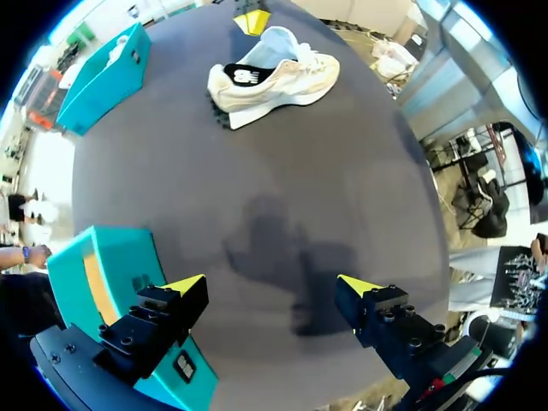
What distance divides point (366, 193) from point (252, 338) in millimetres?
345

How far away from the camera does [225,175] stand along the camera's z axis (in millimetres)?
302

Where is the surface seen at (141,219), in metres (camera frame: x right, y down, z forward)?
(-0.257, 0.020, 0.288)

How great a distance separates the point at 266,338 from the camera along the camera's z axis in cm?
27.4

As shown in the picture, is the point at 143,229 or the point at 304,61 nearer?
the point at 304,61

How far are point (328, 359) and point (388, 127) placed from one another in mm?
531

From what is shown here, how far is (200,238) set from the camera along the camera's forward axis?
289mm

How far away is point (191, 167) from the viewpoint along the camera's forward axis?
302 millimetres

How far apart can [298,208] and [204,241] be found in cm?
16.9

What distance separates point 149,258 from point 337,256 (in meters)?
0.332

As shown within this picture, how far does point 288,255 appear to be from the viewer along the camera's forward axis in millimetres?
291

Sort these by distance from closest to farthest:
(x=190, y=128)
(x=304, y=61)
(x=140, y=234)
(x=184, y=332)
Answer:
1. (x=184, y=332)
2. (x=304, y=61)
3. (x=140, y=234)
4. (x=190, y=128)

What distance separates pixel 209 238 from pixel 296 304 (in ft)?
0.619

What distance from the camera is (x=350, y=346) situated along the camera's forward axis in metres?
0.275

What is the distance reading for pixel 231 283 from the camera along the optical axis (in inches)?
11.15

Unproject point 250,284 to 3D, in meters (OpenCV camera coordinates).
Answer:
(-0.037, 0.126, 0.284)

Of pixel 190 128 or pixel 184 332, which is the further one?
pixel 190 128

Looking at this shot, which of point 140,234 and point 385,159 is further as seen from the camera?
point 385,159

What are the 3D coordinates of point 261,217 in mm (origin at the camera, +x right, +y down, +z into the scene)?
(-18, 14, 296)

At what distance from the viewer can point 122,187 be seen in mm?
293

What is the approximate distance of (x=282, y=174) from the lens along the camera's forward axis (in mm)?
305

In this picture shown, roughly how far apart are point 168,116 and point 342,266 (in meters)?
0.468

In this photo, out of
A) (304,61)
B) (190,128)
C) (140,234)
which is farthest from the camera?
(190,128)
